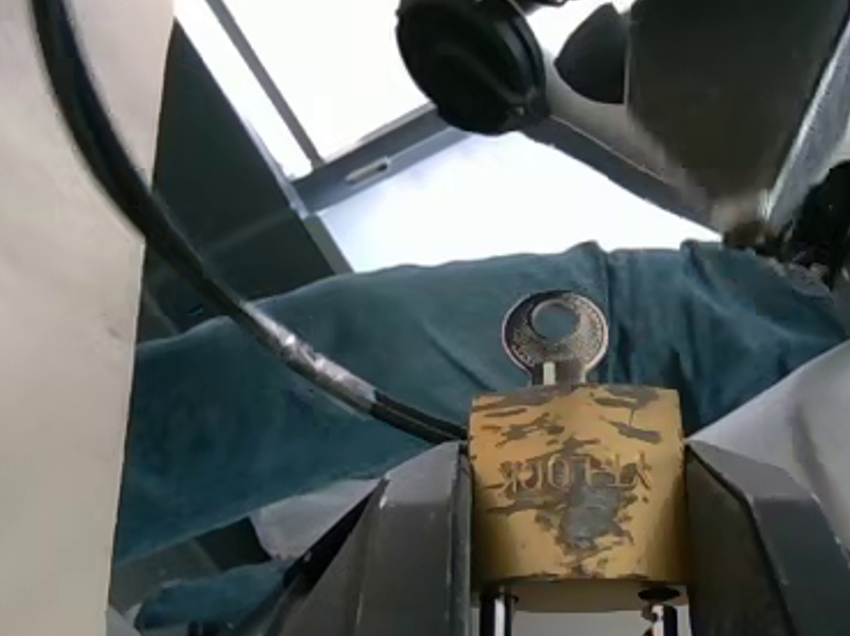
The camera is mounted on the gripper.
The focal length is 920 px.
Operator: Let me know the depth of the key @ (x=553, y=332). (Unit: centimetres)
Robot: ~10.8 cm
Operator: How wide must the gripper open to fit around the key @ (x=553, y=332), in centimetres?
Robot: ~1.2 cm
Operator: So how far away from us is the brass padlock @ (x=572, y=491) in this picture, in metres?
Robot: ~0.095 m
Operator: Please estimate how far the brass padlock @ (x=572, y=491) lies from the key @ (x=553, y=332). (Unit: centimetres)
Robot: ~2.2 cm
